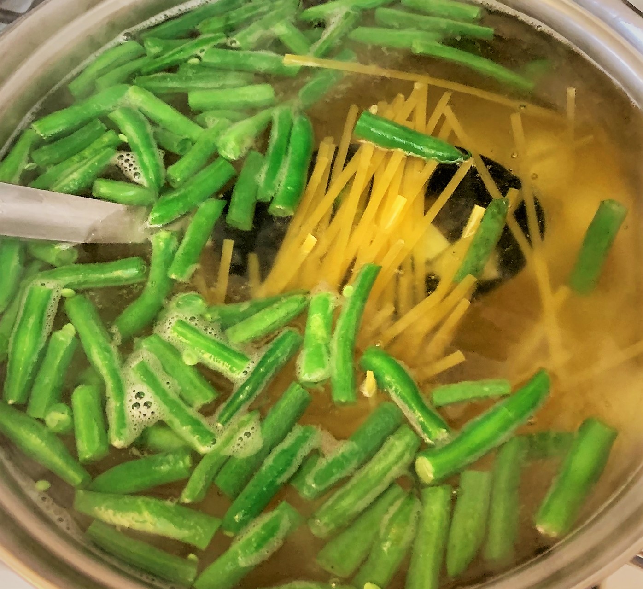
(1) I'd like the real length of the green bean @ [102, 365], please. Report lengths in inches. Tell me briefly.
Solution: around 2.0 inches
